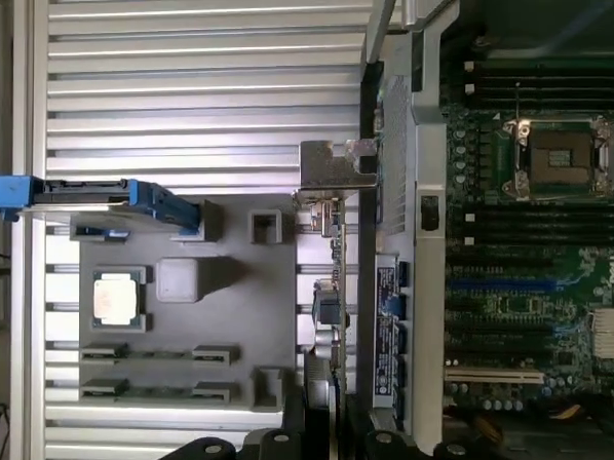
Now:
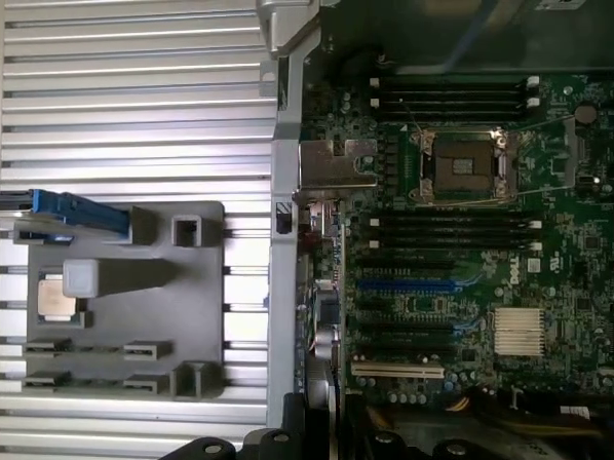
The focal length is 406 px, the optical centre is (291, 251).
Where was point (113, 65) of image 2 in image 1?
[171, 44]
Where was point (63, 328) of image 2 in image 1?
[121, 332]
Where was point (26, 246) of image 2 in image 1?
[77, 243]
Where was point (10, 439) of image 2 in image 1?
[62, 452]
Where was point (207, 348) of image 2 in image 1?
[280, 353]
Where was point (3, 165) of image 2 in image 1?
[49, 154]
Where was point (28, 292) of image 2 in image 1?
[80, 292]
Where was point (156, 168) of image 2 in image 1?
[220, 158]
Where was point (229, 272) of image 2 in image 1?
[300, 271]
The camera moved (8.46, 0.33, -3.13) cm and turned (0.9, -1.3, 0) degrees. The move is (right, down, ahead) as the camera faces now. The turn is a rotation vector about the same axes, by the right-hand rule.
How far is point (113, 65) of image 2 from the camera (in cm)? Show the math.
Match in image 1: (171, 44)
Lens distortion: small
Corrected for the turn = (171, 44) rotated by (-0.9, 1.3, 0) degrees = (182, 53)
Parallax in x = 182 − 113 = 69 px
Pixels from centre = 182 − 291 = -109 px
Depth = (focal length × move right − pixels from centre × move ahead) / parallax = (406 × 8.46 − (-109) × (-3.13)) / 69 = (3434.76 − 341.17) / 69 = 3093.59 / 69 = 44.8 cm
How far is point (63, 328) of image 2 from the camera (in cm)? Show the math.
Match in image 1: (121, 332)
Lens distortion: small
Corrected for the turn = (121, 332) rotated by (-0.9, 1.3, 0) degrees = (131, 338)
Parallax in x = 131 − 63 = 68 px
Pixels from centre = 131 − 291 = -160 px
Depth = (focal length × move right − pixels from centre × move ahead) / parallax = (406 × 8.46 − (-160) × (-3.13)) / 68 = (3434.76 − 500.8) / 68 = 2933.96 / 68 = 43.1 cm
